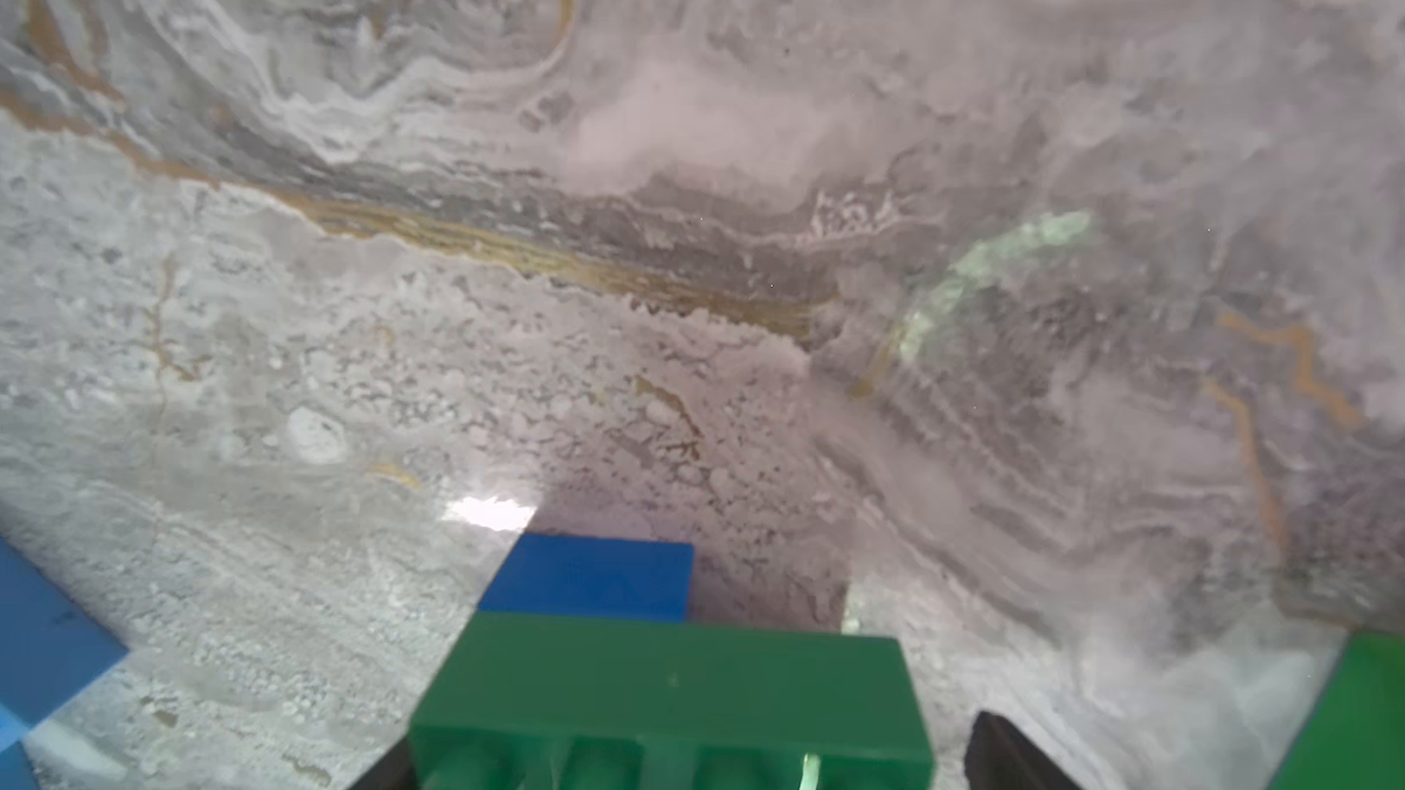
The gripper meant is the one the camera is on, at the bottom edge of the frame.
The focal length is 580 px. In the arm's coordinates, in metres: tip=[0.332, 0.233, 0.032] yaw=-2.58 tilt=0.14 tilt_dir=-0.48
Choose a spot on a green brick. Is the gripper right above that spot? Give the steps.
Green brick: at (665, 691)
Where the gripper would land: (709, 751)
Gap right in the image ≈ -0.005 m
Gap up in the image ≈ 0.024 m
Image right, in the arm's axes = (cos(yaw), sin(yaw)) = (cos(-2.58), sin(-2.58)) = (-0.846, -0.533)
Image up, in the arm's axes = (-sin(yaw), cos(yaw)) = (0.533, -0.846)
Move = gap right * image right + gap up * image up = -0.005 * (-0.846, -0.533) + 0.024 * (0.533, -0.846) = (0.017, -0.018) m
New position = tip + move = (0.332, 0.233) + (0.017, -0.018) = (0.349, 0.215) m
Distance to move = sqrt(0.017^2 + (-0.018)^2) = 0.025 m
Lined up (within 0.02 m)? 0.025 >= 0.02, so no
